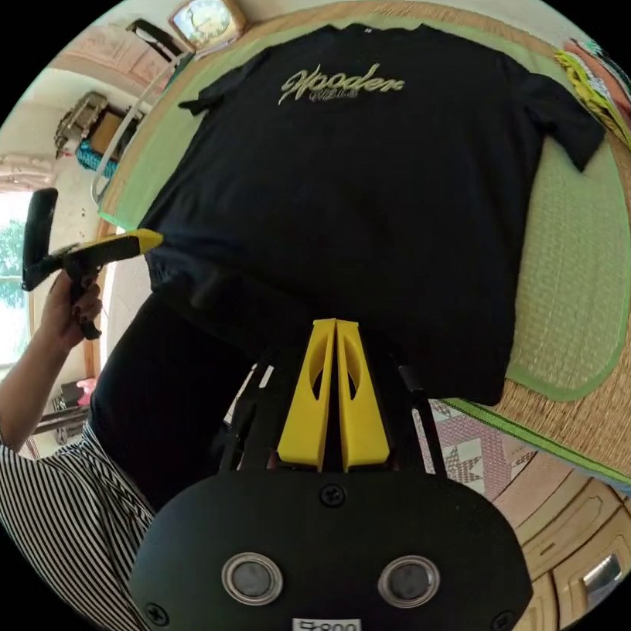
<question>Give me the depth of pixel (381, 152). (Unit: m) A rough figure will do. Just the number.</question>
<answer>0.18</answer>
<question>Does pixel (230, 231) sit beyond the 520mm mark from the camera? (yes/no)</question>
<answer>No</answer>
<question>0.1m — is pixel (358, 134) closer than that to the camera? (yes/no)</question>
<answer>No</answer>
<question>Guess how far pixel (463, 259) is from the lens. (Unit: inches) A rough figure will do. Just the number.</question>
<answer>6</answer>
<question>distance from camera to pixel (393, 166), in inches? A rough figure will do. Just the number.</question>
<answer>7</answer>
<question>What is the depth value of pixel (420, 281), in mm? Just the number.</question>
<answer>168</answer>
